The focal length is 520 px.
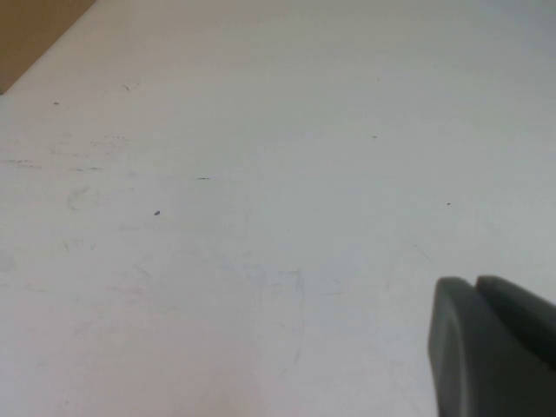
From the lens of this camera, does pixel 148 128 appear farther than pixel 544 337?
Yes

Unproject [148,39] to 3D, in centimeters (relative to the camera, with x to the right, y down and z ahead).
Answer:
(-13.1, -18.6, 56.2)

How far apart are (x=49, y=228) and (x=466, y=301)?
11.46 inches

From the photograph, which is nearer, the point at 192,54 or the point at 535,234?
the point at 535,234

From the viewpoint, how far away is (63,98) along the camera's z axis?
46.3 centimetres

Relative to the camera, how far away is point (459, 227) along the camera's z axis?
13.07 inches

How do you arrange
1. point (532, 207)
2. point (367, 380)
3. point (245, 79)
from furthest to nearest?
point (245, 79) → point (532, 207) → point (367, 380)

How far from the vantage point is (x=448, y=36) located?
0.566 meters

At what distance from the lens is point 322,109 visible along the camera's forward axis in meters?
0.447

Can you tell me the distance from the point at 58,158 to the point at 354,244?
0.228 metres

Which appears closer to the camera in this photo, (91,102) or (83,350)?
(83,350)

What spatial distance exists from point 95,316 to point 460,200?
0.786 ft

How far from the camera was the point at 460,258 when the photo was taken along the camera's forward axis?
311 mm

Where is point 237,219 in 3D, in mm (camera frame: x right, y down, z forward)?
(-22, 3, 338)

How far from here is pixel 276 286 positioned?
0.966ft

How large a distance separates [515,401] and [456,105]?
42.1cm

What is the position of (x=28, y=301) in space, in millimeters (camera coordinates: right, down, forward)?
(-131, 48, 287)

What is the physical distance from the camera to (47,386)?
248 millimetres

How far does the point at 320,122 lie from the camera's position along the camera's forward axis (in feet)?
1.412

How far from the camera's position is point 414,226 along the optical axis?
13.11 inches

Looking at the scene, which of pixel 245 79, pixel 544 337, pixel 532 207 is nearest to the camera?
pixel 544 337

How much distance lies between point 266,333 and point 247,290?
3.1 centimetres

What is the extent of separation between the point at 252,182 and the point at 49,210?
5.31 inches
